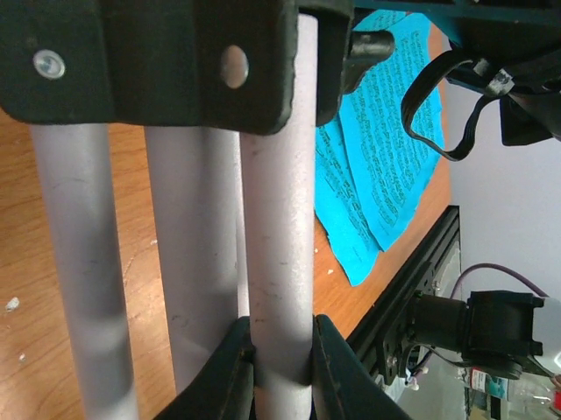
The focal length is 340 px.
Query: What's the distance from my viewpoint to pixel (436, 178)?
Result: 0.558 m.
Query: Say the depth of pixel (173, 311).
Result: 0.079 m.
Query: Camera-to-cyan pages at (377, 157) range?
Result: 0.370 m.
